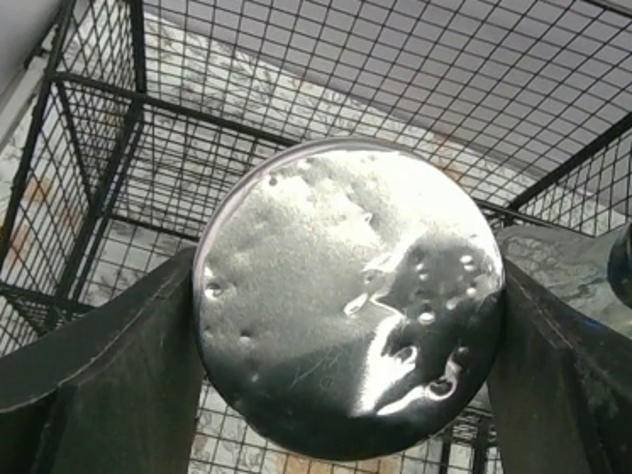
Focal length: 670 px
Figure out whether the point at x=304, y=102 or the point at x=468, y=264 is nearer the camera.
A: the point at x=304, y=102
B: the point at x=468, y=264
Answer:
B
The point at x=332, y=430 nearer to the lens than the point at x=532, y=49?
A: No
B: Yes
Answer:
B
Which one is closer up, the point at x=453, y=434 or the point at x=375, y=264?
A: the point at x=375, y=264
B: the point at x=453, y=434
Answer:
A
